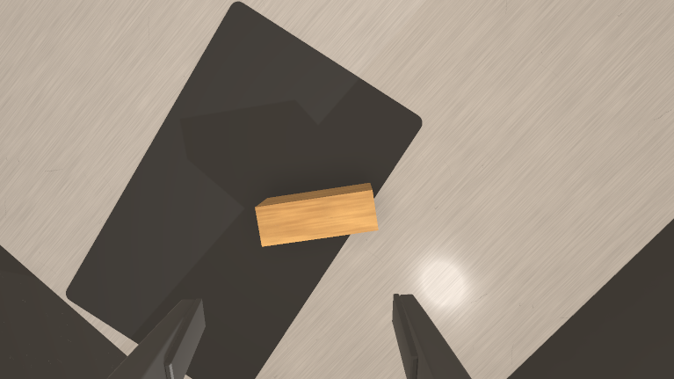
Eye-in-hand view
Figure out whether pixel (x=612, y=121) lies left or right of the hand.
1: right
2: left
1: right
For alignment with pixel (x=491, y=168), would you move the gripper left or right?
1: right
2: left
1: right
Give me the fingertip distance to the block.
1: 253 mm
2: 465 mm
1: 253 mm
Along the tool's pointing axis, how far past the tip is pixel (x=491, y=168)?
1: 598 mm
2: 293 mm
2: 293 mm
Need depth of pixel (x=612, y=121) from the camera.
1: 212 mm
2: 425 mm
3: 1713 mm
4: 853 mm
2: 425 mm
